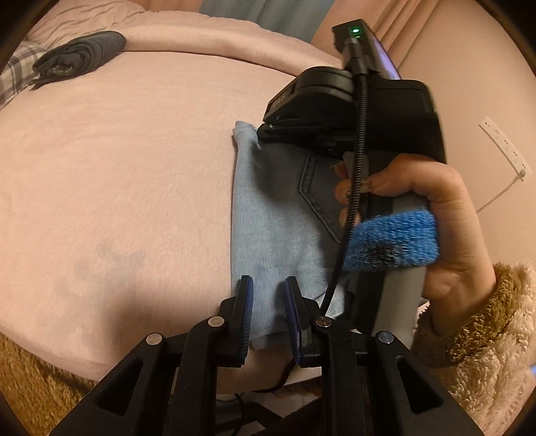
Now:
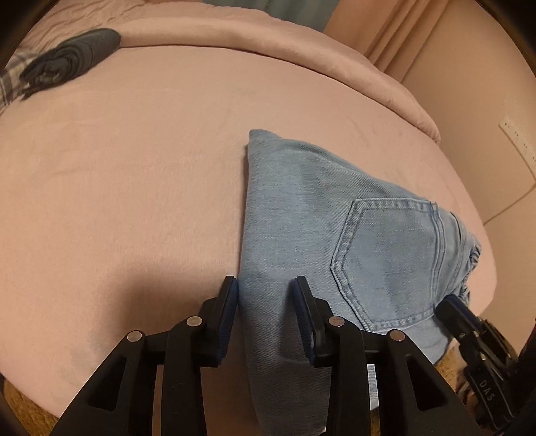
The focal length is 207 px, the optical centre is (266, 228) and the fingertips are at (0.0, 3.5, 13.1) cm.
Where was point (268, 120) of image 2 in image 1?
[257, 115]
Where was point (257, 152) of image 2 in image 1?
[242, 141]
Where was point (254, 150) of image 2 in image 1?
[240, 139]
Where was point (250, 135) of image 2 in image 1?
[235, 126]
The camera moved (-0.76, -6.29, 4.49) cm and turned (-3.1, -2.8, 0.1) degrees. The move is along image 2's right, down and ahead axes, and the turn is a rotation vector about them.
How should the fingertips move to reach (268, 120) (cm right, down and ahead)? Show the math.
Same point in image 1: (257, 115)
Lens distortion: too large to triangulate
Depth ≈ 21.0 cm
Right of the camera ≈ 0.3 cm
Down from the camera ≈ -12.2 cm
From the fingertips = (right, down, depth) - fingertips = (0.3, -12.2, 21.0) - (0.0, 3.5, 13.1) = (0.3, -15.7, 7.9) cm
Is that point where the fingertips would close? no
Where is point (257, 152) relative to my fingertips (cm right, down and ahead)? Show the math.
Same point in image 1: (242, 141)
Lens distortion: too large to triangulate
Depth ≈ 14.5 cm
Right of the camera ≈ -0.7 cm
Down from the camera ≈ -5.6 cm
From the fingertips = (right, down, depth) - fingertips = (-0.7, -5.6, 14.5) - (0.0, 3.5, 13.1) = (-0.7, -9.1, 1.4) cm
Is that point where the fingertips would close? no
